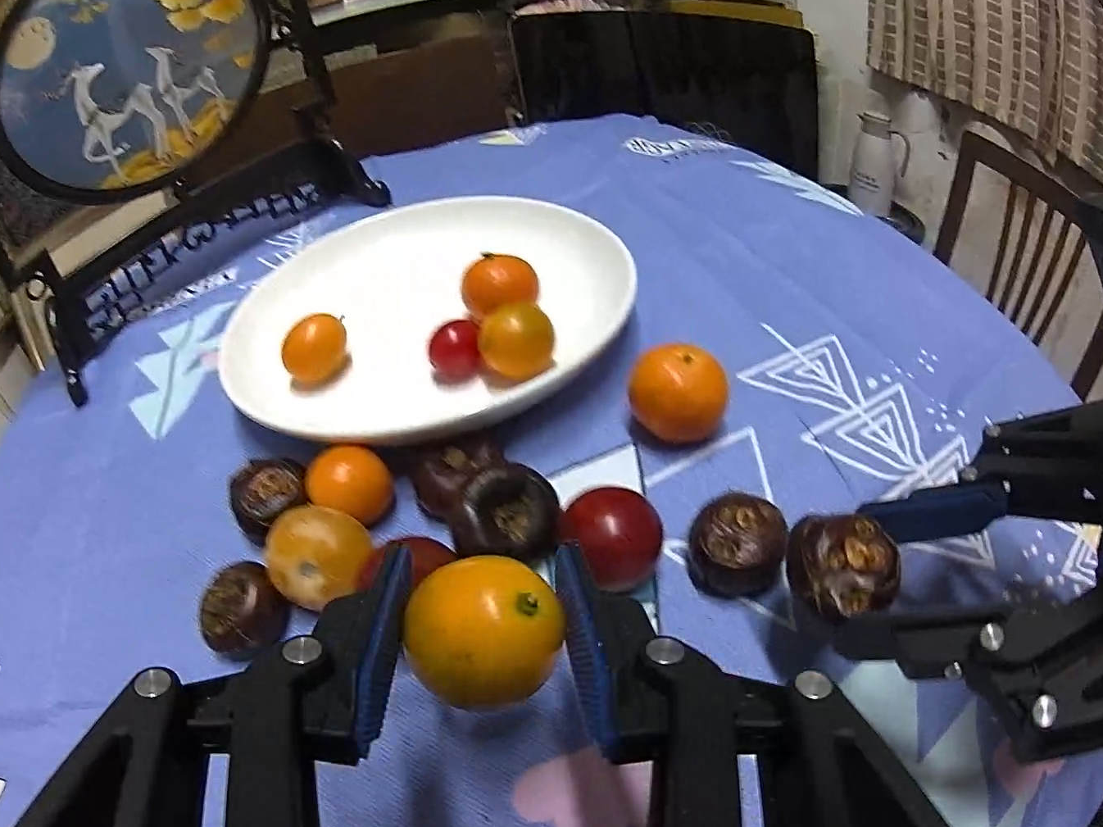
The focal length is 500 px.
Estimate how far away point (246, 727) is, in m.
0.057
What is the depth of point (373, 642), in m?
0.082
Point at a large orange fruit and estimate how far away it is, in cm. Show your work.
Location: (677, 383)
Edge pixels: (678, 343), (678, 443)
Apparent size = 443 − 343 = 100 px
Real size ≈ 4.3 cm
Distance = focal length × real size / apparent size = 500 × 4.3 / 100 = 21.5 cm
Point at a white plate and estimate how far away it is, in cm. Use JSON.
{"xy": [390, 271], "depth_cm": 35.7}
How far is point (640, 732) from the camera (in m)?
0.063
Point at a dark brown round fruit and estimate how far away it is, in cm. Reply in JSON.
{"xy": [736, 534], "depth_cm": 15.8}
